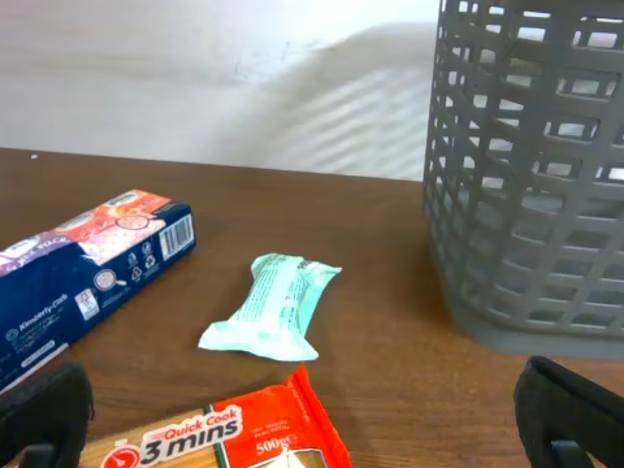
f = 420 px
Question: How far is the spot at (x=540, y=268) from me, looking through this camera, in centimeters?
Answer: It's roughly 27.2cm from the lens.

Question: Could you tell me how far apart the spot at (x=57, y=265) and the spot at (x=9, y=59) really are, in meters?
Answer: Straight line: 0.429m.

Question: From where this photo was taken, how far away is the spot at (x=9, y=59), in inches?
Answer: It's 22.2in away.

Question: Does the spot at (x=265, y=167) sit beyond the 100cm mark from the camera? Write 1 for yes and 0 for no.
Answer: 0

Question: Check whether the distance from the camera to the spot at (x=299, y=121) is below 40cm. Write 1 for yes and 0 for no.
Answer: 0

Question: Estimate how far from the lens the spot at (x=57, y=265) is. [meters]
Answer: 0.305m.

